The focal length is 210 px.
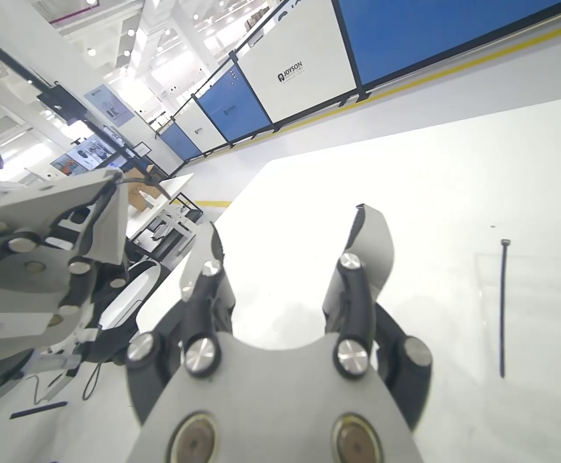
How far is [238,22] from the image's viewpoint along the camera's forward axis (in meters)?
4.716

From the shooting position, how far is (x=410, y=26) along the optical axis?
1583 millimetres

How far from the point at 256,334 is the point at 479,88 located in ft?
6.441

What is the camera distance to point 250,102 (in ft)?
9.375

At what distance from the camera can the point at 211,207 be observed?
91.29 inches

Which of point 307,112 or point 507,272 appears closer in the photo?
point 507,272

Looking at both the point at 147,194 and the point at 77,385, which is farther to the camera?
the point at 77,385

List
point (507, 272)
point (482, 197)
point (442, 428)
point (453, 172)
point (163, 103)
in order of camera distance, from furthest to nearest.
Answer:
point (163, 103), point (453, 172), point (482, 197), point (507, 272), point (442, 428)

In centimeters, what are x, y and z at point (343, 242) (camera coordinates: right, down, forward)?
(9.0, 3.0, 29.8)

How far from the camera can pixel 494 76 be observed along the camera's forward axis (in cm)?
127.9

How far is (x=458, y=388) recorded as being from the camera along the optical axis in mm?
150

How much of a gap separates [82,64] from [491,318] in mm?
5892

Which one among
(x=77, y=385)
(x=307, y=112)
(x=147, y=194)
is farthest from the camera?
(x=307, y=112)

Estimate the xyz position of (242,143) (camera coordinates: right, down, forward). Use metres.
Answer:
(-0.718, -1.386, 3.444)

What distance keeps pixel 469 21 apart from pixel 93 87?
17.901 feet

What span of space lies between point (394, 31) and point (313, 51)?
0.743 meters

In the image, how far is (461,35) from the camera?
58.90 inches

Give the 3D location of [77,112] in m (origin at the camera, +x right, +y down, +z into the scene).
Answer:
(-3.901, -2.077, 3.638)

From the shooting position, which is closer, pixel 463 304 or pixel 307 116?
pixel 463 304

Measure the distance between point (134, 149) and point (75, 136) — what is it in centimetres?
147.2

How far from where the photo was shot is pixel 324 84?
2.214 meters

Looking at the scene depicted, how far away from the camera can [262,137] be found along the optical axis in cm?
300.2

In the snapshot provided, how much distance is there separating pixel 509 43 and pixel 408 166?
83.83 inches
